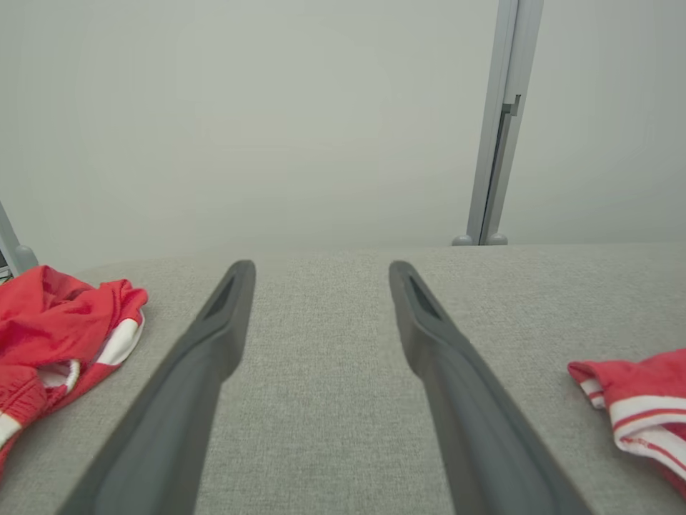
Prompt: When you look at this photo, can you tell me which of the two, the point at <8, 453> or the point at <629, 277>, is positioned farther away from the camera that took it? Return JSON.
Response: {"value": "point at <629, 277>"}

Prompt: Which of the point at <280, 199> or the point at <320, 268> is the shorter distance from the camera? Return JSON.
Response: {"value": "point at <320, 268>"}

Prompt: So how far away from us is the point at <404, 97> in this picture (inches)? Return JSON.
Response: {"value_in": 23.1}

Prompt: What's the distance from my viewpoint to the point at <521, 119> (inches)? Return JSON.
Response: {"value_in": 23.7}

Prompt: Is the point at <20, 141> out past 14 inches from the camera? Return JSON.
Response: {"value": true}

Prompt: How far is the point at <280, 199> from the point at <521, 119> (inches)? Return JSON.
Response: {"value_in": 17.9}

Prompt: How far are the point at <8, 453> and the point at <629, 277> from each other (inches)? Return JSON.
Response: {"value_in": 20.1}

